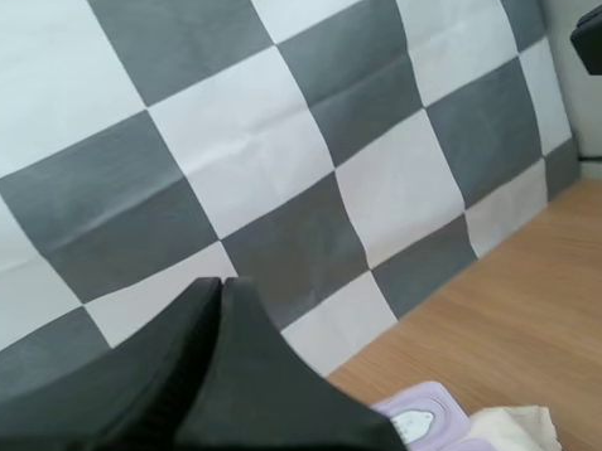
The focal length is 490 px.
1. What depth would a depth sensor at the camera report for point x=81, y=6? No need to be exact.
Approximately 43 cm.
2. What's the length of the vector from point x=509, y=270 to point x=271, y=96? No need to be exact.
approx 40 cm
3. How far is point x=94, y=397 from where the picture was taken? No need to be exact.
Estimated at 7 cm.
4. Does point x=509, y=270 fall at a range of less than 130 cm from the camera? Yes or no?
yes
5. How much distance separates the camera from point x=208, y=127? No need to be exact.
Looks like 49 cm.
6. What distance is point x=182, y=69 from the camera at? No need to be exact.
It's 48 cm away.
